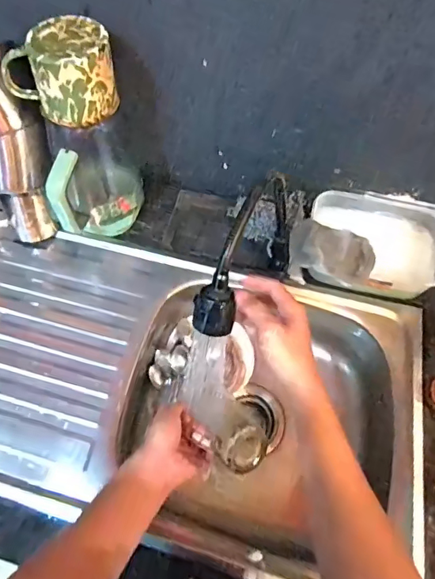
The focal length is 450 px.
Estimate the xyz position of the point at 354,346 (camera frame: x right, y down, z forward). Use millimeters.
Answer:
(220, 86, 783)

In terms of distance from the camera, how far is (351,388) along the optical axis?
2.598 ft

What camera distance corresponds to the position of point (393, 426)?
679mm

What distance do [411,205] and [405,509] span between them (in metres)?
0.43

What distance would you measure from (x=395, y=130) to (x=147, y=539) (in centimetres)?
62.7

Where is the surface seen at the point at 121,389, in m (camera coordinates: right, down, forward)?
(-0.140, 0.140, 0.677)

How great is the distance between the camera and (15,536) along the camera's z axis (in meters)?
0.59

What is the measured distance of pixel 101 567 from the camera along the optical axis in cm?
46.4

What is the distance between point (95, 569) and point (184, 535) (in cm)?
18.7

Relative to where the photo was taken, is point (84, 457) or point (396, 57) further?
point (84, 457)

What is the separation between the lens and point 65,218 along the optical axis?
2.147 ft

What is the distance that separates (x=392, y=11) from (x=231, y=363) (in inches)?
21.66

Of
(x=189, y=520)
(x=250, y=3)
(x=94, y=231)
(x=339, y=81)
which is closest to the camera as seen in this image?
(x=250, y=3)

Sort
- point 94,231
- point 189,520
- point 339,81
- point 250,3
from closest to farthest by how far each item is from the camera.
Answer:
point 250,3, point 339,81, point 189,520, point 94,231

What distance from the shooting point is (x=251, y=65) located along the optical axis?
585 mm

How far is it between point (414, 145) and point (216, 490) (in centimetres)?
54.4

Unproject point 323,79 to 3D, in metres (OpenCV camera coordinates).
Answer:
(0.138, -0.275, 0.567)

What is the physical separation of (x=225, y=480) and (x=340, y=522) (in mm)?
239

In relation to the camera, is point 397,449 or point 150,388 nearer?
point 397,449

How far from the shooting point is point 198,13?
1.747ft

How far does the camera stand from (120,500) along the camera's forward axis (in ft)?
1.64

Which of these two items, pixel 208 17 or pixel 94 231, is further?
pixel 94 231

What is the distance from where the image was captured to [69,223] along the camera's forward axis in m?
0.67
